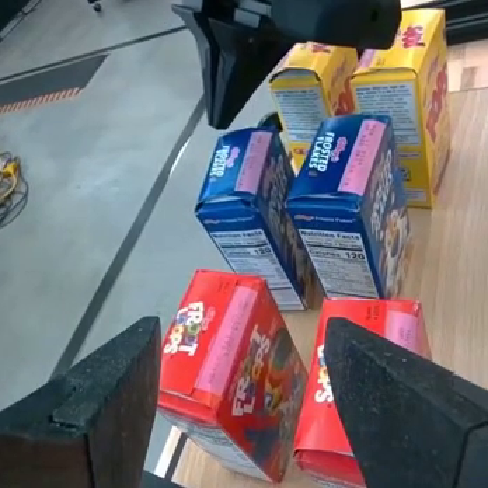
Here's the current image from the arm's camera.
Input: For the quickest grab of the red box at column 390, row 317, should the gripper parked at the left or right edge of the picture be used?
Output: right
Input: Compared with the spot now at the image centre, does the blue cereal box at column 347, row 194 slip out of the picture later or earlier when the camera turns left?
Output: earlier
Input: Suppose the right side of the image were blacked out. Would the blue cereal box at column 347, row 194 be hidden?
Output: yes
